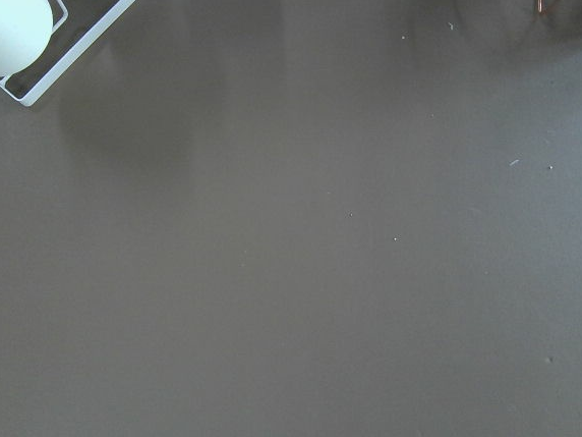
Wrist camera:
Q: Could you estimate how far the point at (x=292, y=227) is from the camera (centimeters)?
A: 40.3
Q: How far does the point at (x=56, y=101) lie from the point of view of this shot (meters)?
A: 0.410
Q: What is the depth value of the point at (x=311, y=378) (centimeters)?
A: 38.7
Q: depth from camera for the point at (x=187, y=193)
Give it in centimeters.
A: 40.4
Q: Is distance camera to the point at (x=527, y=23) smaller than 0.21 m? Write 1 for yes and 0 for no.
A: 0
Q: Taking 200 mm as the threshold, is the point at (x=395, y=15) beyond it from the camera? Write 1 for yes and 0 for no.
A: 1
